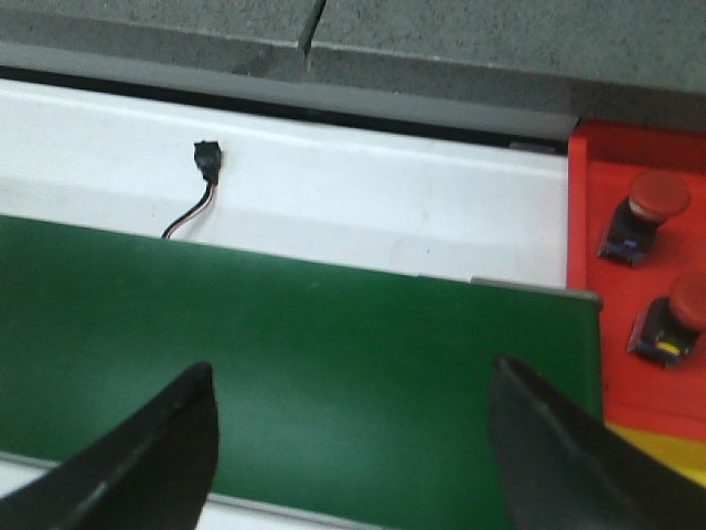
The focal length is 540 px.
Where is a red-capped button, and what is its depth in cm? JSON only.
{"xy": [687, 292], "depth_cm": 32.3}
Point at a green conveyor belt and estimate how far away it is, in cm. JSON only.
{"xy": [354, 372], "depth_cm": 31.1}
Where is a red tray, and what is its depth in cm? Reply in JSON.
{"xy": [648, 396], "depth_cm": 36.4}
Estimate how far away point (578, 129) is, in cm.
44.0
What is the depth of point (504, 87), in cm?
40.7
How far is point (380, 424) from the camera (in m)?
0.296
